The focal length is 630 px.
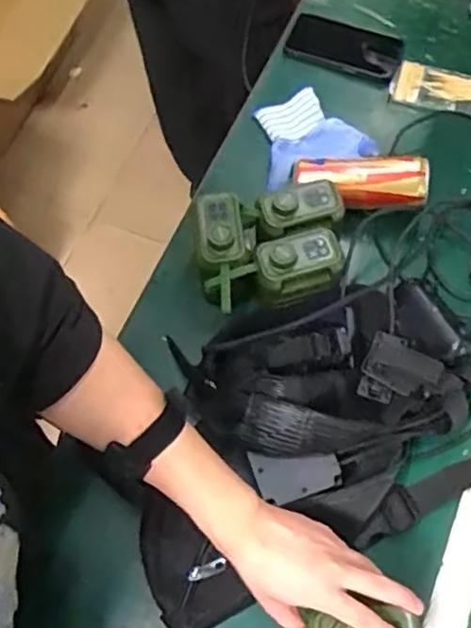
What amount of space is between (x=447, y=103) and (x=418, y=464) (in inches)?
18.29

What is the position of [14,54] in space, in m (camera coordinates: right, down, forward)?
(-0.640, -0.750, 1.925)

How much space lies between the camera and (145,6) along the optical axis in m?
1.04

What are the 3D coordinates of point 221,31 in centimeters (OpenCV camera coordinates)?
(-2.0, -42.2, 98.6)

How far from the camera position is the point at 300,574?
1.524ft

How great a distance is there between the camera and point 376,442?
58.9cm

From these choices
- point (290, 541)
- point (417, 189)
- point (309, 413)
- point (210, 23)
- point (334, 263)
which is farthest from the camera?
point (210, 23)

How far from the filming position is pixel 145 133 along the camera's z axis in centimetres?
184.7

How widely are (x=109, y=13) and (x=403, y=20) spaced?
1142 millimetres

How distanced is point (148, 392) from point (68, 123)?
63.22 inches

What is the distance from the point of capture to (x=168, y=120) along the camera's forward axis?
1.41m

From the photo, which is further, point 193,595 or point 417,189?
point 417,189

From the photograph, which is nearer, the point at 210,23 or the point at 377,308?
the point at 377,308

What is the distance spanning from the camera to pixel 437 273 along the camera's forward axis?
2.348 feet

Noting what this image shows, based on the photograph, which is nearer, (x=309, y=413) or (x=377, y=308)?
(x=309, y=413)

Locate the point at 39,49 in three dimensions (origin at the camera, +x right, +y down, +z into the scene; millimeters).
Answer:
(-567, -762, 1920)

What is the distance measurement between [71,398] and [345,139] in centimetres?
49.4

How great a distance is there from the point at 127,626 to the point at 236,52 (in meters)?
0.81

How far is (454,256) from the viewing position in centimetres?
72.0

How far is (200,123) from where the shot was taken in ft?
4.17

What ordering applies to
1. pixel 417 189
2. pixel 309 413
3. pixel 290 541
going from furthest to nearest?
pixel 417 189 → pixel 309 413 → pixel 290 541

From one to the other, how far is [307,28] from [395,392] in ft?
1.99

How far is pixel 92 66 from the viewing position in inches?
73.47
